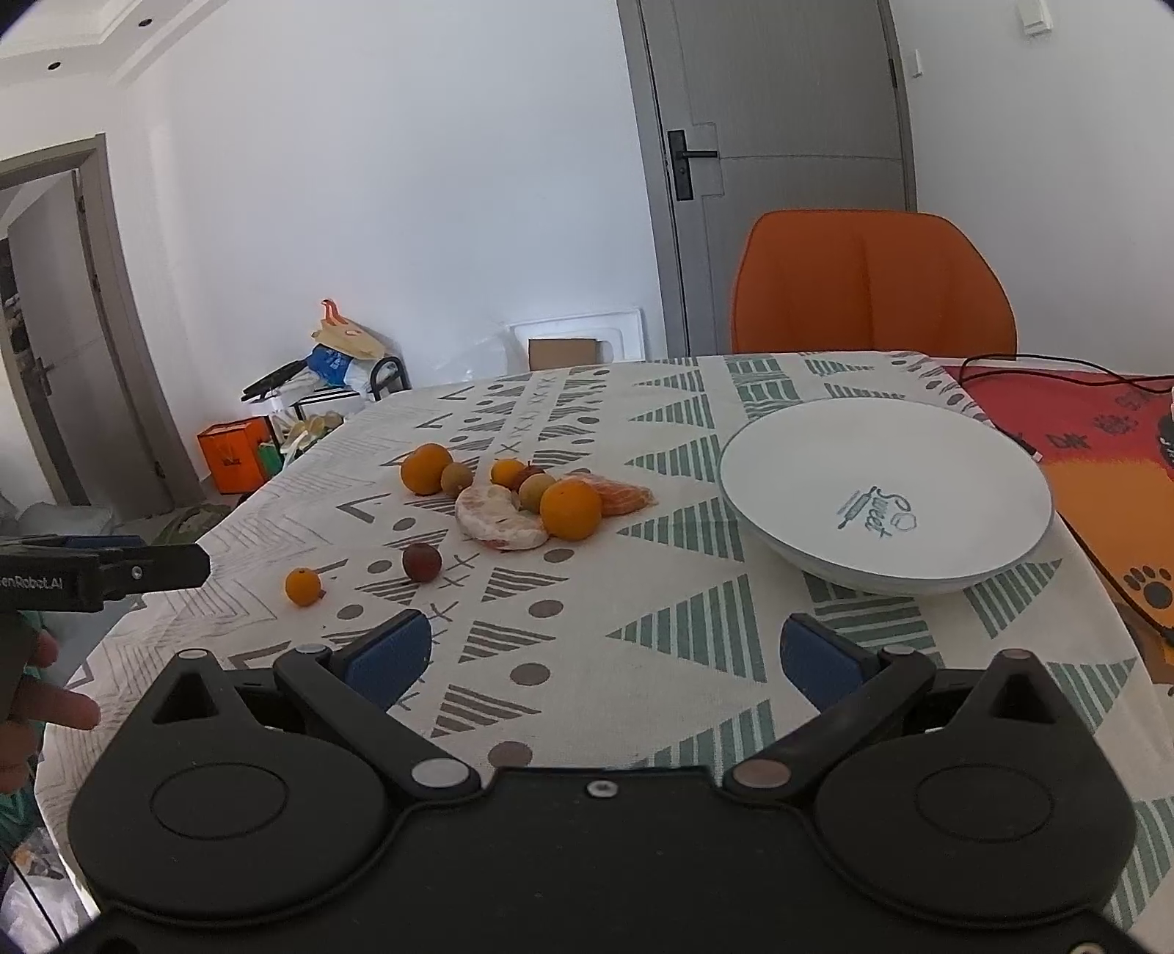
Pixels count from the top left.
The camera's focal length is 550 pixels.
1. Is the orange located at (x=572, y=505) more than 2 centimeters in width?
Yep
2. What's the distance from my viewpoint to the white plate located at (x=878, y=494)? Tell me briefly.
About 32.0 centimeters.
